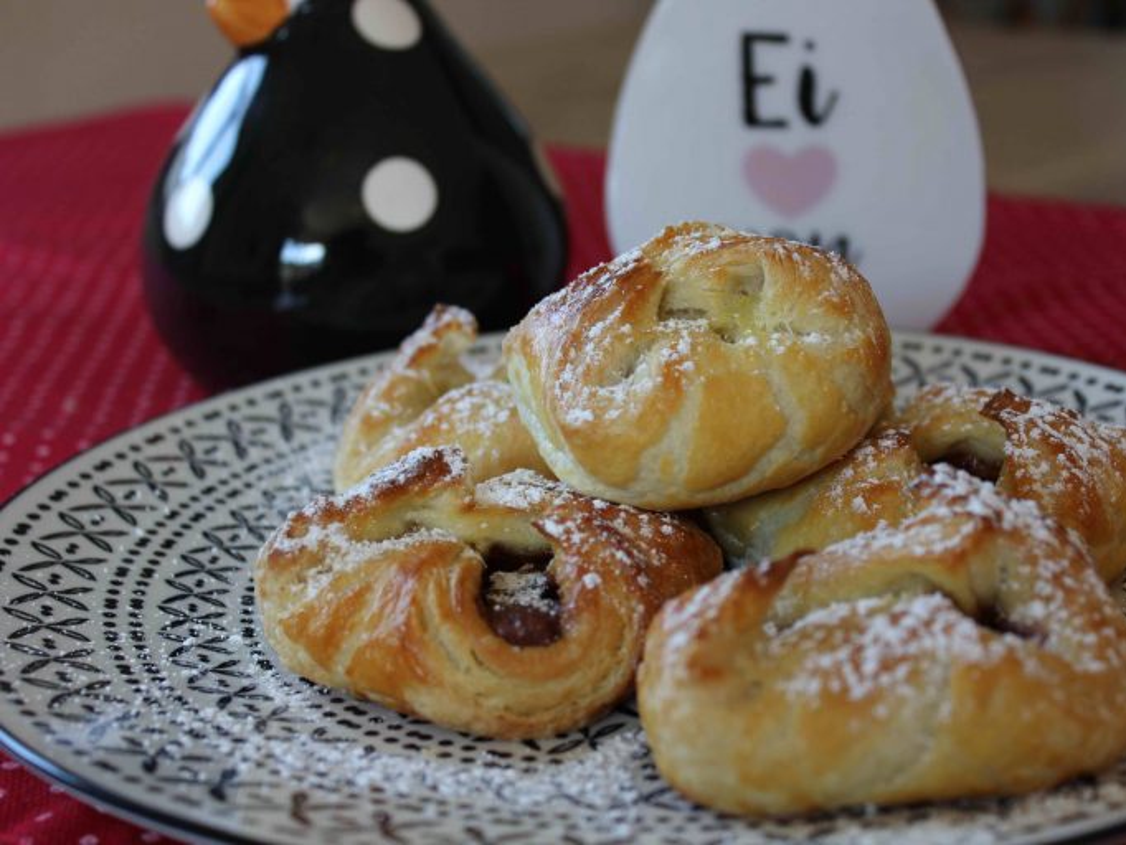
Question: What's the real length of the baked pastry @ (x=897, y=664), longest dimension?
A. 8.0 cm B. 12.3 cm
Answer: A

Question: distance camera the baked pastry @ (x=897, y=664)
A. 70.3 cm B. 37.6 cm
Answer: B

